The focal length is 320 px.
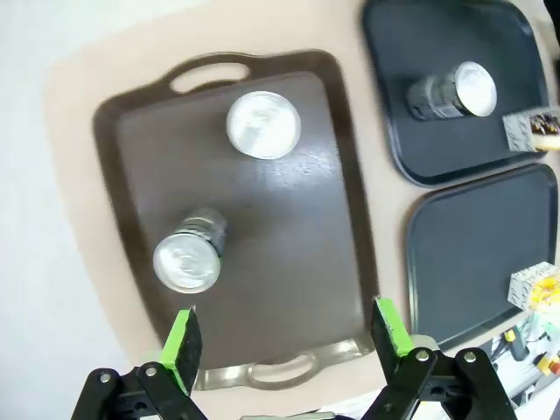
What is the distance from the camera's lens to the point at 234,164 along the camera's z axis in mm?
352

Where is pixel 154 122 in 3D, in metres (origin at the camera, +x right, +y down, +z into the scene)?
(-0.143, -0.104, 0.333)

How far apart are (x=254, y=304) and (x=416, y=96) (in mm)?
321

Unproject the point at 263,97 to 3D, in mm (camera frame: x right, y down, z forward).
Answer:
(-12, -88, 230)

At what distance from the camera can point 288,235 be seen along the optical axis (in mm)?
375

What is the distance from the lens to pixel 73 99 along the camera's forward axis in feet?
1.034

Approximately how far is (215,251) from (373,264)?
212mm

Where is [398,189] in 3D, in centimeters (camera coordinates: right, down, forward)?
(15.0, -3.1, 38.1)

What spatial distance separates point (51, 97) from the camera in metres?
0.310

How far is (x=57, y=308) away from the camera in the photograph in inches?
14.47

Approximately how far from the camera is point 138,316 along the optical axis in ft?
1.244

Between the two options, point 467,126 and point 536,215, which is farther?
point 536,215

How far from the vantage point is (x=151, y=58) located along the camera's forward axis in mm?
318

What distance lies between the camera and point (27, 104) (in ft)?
1.007

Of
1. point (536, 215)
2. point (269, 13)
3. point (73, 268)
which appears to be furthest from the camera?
point (536, 215)

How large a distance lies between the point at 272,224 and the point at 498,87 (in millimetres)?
386

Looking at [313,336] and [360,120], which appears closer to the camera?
[360,120]

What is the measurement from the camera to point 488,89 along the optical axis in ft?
0.811

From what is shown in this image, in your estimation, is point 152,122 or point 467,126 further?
point 467,126

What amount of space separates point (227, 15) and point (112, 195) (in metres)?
0.248

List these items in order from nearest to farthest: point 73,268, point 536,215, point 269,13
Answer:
point 269,13, point 73,268, point 536,215

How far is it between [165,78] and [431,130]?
0.326 m

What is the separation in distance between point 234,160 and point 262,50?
0.133 meters
